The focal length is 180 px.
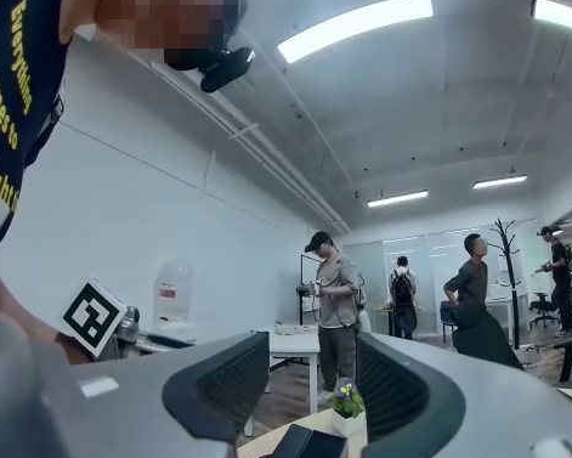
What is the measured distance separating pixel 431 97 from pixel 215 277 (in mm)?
3850

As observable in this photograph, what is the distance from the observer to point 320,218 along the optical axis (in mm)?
4501

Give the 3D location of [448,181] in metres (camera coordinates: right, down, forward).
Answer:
(3.924, -1.267, 3.432)

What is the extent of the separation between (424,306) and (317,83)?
4.766 meters

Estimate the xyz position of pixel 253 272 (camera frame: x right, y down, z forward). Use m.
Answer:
(-0.434, 0.562, 2.347)

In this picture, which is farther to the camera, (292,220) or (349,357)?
(292,220)

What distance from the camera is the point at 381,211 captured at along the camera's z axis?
176.09 inches

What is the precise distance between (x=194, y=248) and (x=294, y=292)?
1.840m

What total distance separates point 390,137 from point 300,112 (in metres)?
1.682

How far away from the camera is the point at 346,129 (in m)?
2.880

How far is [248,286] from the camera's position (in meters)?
2.232

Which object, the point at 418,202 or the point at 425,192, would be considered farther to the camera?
the point at 418,202

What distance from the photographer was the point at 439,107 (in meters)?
2.057

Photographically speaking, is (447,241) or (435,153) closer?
(435,153)

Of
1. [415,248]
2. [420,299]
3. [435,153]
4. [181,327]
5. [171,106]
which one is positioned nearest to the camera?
[181,327]

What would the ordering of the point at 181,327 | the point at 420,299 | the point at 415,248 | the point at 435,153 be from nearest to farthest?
1. the point at 181,327
2. the point at 435,153
3. the point at 420,299
4. the point at 415,248

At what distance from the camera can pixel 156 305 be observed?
4.208 feet

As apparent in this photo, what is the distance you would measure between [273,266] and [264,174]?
145.9cm

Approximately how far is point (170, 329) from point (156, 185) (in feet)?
4.079

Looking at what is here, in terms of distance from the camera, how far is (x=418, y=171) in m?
3.196

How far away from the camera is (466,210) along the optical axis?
3179 mm

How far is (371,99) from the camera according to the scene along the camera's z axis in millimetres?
2277

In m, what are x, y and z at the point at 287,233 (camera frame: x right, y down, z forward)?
(0.018, 0.082, 3.178)
